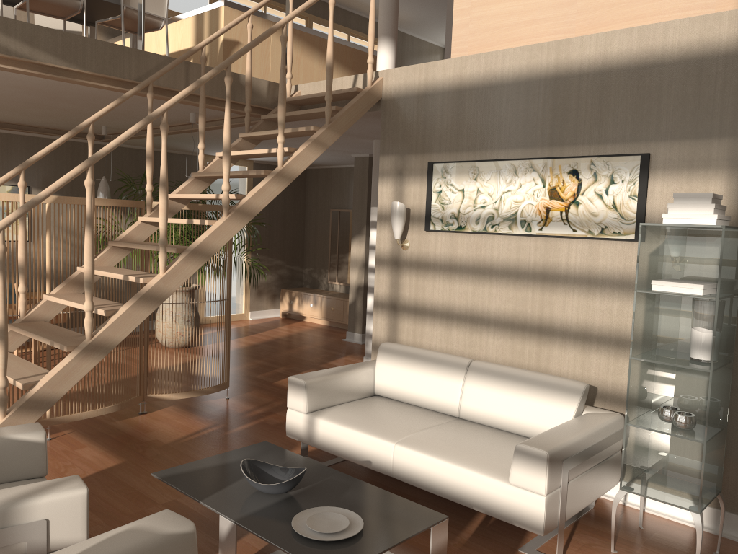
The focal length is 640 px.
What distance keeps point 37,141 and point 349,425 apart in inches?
225

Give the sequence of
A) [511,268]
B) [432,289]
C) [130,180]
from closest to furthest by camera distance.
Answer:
[511,268], [432,289], [130,180]

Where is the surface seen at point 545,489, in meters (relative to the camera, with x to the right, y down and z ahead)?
(0.78, 0.94, 2.83)

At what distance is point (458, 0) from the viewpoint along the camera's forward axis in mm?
4583

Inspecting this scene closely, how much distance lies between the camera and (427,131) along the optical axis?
457 cm

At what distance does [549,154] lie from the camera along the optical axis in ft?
13.0

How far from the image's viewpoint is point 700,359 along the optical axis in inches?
117

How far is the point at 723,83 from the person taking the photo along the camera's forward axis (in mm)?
3287

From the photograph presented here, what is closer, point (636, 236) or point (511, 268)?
point (636, 236)

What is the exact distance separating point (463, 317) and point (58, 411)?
284 centimetres

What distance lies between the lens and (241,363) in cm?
679

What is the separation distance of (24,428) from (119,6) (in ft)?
13.9

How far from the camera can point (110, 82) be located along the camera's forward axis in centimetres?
444

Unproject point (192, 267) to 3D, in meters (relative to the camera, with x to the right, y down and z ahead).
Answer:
(-1.04, -0.05, 3.77)

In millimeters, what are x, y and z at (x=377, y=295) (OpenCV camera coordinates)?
(64, 142, 4951)

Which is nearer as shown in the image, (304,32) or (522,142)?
(522,142)

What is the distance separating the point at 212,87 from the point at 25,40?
4.46 feet

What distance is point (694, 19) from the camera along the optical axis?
3.37 meters

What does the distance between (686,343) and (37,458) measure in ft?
10.2

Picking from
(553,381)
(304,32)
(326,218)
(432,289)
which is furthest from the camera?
(326,218)

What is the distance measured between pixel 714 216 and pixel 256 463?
236 centimetres

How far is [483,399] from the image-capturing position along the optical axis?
375 cm

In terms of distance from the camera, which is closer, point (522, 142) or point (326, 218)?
point (522, 142)
